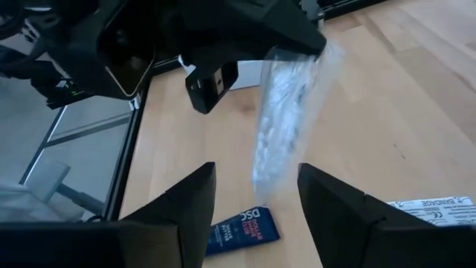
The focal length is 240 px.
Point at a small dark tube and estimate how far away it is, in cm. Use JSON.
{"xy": [248, 230], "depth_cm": 27.7}
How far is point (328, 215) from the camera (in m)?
0.079
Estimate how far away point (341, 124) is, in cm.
34.2
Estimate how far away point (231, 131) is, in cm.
39.7
